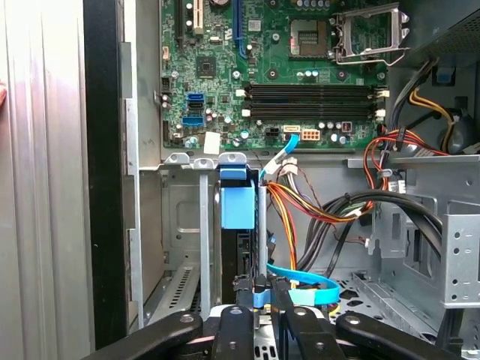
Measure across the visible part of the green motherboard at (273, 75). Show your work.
True size ≈ 24.6 cm
Opposite edges: (162, 75), (385, 75)
Apparent size = 385 - 162 = 223 px
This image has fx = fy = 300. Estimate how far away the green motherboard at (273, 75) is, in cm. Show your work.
Depth = focal length * true size / apparent size = 300 * 24.6 / 223 = 33.1 cm
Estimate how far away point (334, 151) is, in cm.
33.5
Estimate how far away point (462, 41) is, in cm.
26.8
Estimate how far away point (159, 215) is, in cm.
33.0
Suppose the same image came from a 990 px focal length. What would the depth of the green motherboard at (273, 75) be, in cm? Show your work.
Depth = focal length * true size / apparent size = 990 * 24.6 / 223 = 109.2 cm
